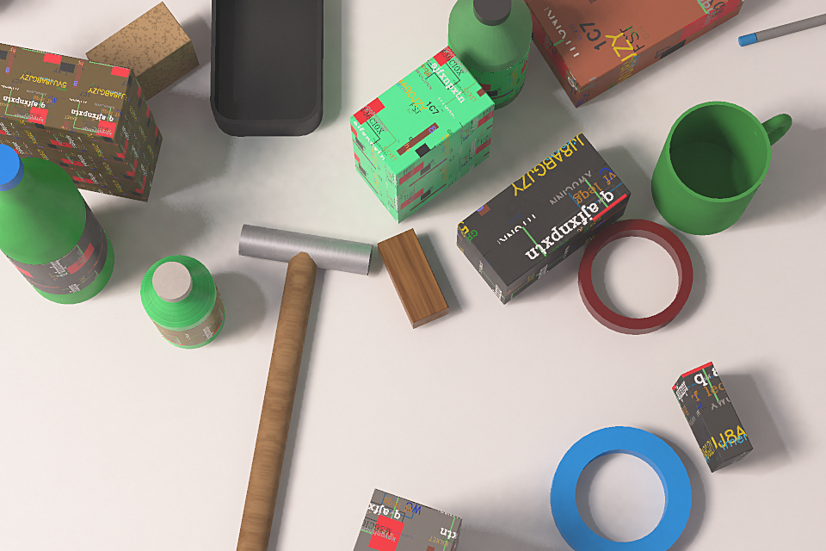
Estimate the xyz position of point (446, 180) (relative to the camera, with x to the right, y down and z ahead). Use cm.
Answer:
(2.9, -8.0, 174.6)

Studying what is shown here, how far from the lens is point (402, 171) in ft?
5.305

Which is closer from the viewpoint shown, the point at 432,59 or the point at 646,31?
the point at 432,59

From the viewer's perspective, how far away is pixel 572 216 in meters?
1.691

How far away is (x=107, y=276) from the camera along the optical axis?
1.745 m

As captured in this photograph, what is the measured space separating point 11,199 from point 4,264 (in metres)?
0.267

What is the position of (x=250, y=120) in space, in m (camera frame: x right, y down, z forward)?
(-0.137, -0.131, 1.747)

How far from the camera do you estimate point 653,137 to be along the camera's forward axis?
1781 millimetres

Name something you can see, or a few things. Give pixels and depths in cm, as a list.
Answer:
- bottle (51, 231): 155.9 cm

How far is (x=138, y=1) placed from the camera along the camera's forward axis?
5.942 feet

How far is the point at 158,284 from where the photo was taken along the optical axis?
1.620m

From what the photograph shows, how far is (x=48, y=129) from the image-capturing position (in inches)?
62.89

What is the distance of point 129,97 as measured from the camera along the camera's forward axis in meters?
1.609

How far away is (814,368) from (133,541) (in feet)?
1.916

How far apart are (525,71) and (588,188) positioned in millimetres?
125

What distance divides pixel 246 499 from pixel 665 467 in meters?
0.344

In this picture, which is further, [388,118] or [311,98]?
[311,98]
